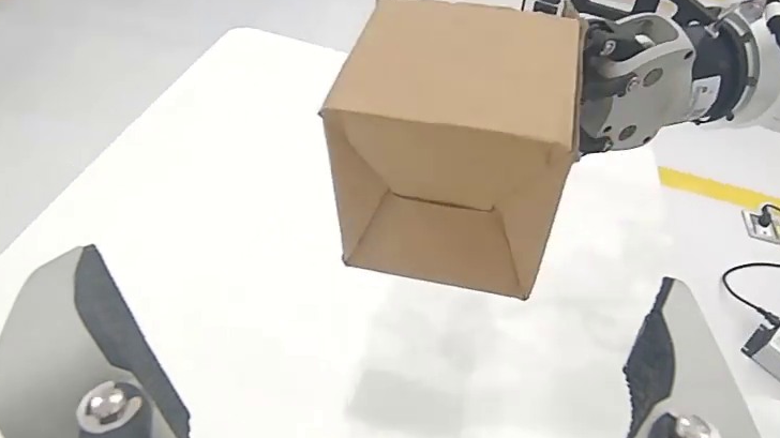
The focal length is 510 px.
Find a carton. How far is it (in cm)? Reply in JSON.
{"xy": [450, 111], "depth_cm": 15.9}
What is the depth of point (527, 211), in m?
0.18
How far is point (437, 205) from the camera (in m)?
0.19
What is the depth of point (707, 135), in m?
1.91
